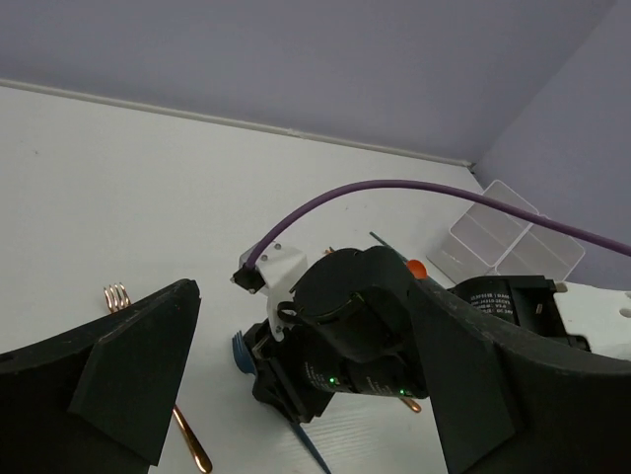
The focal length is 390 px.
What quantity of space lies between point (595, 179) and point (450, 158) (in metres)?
0.331

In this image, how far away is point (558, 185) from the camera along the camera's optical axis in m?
0.871

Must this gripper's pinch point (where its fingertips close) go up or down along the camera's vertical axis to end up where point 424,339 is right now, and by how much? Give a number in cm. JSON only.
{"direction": "down", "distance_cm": 1.8}

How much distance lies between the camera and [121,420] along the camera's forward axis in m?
0.093

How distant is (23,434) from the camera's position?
0.209 ft

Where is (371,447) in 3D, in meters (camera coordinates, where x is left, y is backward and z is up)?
(-0.058, -0.423, -0.226)

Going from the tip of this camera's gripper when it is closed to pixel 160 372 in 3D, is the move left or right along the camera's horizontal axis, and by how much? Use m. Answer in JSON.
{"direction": "left", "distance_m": 0.041}

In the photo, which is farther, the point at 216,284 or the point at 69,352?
the point at 216,284

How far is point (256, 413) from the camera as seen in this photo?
39.8 cm

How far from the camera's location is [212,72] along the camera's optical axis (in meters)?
0.670

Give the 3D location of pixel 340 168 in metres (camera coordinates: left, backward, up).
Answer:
(-0.045, -0.773, 0.148)

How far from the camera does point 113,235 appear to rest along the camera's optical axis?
47.0 centimetres

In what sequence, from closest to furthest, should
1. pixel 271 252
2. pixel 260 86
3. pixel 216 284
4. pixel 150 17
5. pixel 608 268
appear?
pixel 271 252 → pixel 216 284 → pixel 150 17 → pixel 260 86 → pixel 608 268

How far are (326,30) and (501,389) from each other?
71.0cm

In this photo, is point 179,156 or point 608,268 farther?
point 608,268

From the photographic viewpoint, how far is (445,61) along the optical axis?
782mm

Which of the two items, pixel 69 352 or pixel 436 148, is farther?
pixel 436 148

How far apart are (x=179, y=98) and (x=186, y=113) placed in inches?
1.12

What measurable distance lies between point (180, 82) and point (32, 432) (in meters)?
0.704

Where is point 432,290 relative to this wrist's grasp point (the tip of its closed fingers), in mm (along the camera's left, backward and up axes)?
(-44, 22, 0)

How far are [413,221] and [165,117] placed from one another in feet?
1.608

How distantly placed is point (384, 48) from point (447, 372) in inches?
29.05

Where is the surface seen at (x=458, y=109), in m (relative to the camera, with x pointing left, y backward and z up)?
(-0.328, -0.895, 0.311)

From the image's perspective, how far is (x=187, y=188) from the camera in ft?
1.875

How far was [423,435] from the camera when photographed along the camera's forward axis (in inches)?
18.01

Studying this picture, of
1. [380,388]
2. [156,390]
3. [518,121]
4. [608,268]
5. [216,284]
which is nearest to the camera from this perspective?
[156,390]

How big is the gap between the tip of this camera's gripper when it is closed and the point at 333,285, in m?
0.095
